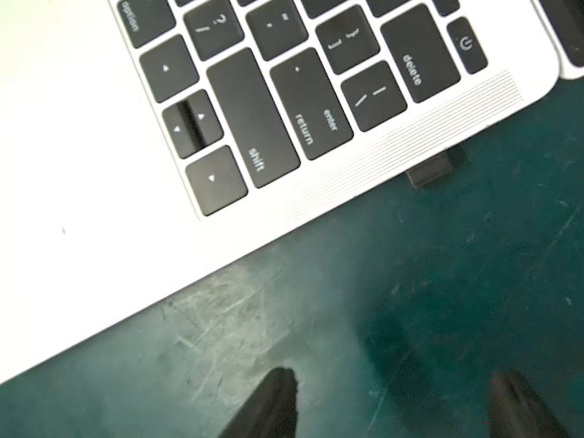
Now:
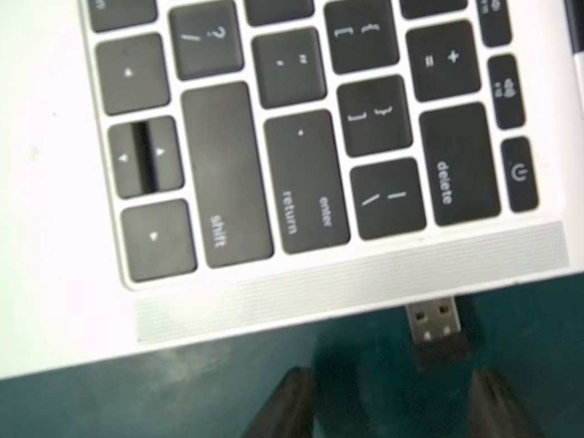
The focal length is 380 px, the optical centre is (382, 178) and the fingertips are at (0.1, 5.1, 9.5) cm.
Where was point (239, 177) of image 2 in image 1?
[261, 116]
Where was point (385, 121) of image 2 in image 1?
[356, 40]
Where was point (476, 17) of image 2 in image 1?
out of view
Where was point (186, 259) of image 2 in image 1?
[238, 188]
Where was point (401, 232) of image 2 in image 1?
[390, 117]
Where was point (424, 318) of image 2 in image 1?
[422, 172]
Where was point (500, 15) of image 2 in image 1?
out of view
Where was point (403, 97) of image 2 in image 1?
[364, 18]
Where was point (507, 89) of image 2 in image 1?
out of view
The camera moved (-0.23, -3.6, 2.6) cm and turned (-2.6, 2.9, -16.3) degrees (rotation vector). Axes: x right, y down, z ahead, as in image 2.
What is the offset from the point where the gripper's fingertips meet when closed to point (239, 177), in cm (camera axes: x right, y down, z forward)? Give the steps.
In image 1: (261, 116)
Lens distortion: small
Corrected for the turn = (261, 116) rotated by (2.6, -2.9, 16.3) degrees = (264, 62)
Disparity in y = 62 - 177 = -115 px
Pixels from centre = 62 - 178 = -116 px
Depth = (focal length · move down - pixels from centre · move ahead) / disparity = (380 · (-3.6) - (-116) · 2.6) / (-115) = (-1368 - (-301.6)) / (-115) = -1066.4 / (-115) = 9.3 cm
Right of the camera = (x - centre x) · depth / focal length = (239 - 382) · 9.3 / 380 = -3.5 cm
Down from the camera = (y - centre y) · depth / focal length = (177 - 178) · 9.3 / 380 = 0.0 cm
Offset = (right, down, depth) - fingertips = (-3.5, 0.0, 9.3) - (0.1, 5.1, 9.5) = (-3.6, -5.1, -0.2) cm
If I closed now, would that point be between the fingertips? no
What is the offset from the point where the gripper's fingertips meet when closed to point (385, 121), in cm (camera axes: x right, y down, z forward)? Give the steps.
In image 1: (356, 40)
Lens distortion: small
Corrected for the turn = (356, 40) rotated by (2.6, -2.9, 16.3) degrees = (379, 15)
Disparity in y = 15 - 121 = -106 px
Pixels from centre = 15 - 178 = -163 px
Depth = (focal length · move down - pixels from centre · move ahead) / disparity = (380 · (-3.6) - (-163) · 2.6) / (-106) = (-1368 - (-423.8)) / (-106) = -944.2 / (-106) = 8.9 cm
Right of the camera = (x - centre x) · depth / focal length = (385 - 382) · 8.9 / 380 = 0.1 cm
Down from the camera = (y - centre y) · depth / focal length = (121 - 178) · 8.9 / 380 = -1.3 cm
Offset = (right, down, depth) - fingertips = (0.1, -1.3, 8.9) - (0.1, 5.1, 9.5) = (0.0, -6.4, -0.6) cm
If I closed now, would that point be between the fingertips? no
